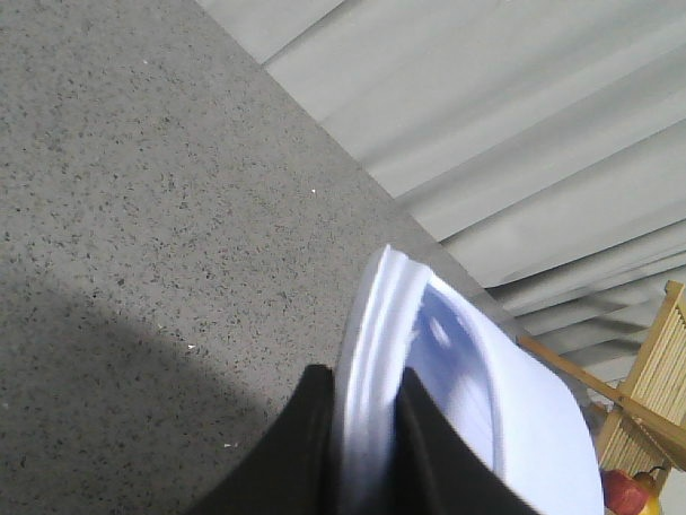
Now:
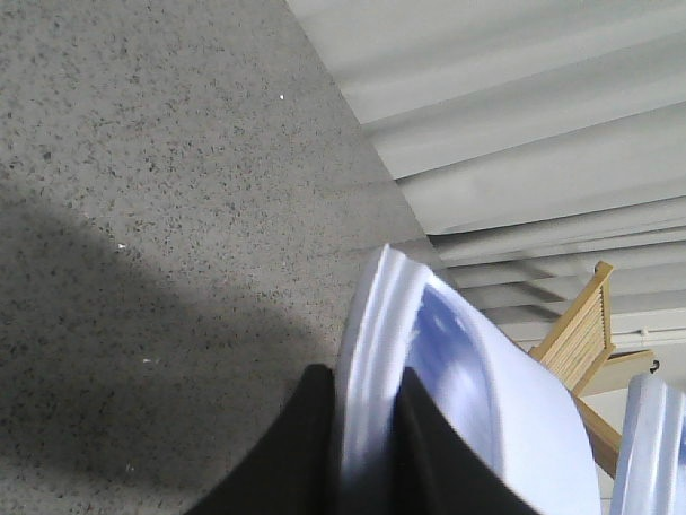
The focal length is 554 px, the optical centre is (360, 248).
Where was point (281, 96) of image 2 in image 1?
[313, 190]
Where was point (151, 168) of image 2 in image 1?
[208, 276]
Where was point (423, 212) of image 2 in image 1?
[475, 267]
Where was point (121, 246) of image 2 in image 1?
[191, 347]
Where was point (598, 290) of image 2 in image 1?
[675, 311]
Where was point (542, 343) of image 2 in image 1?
[628, 377]
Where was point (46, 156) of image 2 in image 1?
[120, 282]
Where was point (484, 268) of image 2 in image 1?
[552, 310]
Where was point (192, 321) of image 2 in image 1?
[262, 404]
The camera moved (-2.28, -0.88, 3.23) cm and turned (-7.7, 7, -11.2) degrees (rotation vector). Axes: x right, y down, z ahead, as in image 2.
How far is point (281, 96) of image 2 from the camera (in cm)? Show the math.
In image 1: (313, 190)
Lens distortion: small
Corrected for the turn = (313, 190) rotated by (7.7, -7, 11.2) degrees = (262, 97)
Shift in x = 262 - 281 = -19 px
Pixels from centre = 262 - 360 = -98 px
Depth = (focal length · move right - pixels from centre · move ahead) / shift = (554 · (-2.28) - (-98) · 3.23) / (-19) = (-1263.12 - (-316.54)) / (-19) = -946.58 / (-19) = 49.8 cm
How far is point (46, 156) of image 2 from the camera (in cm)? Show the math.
In image 1: (120, 282)
Lens distortion: small
Corrected for the turn = (120, 282) rotated by (7.7, -7, 11.2) degrees = (38, 150)
Shift in x = 38 - 46 = -8 px, too small to triangulate
Estimated depth ≈ 25.8 cm
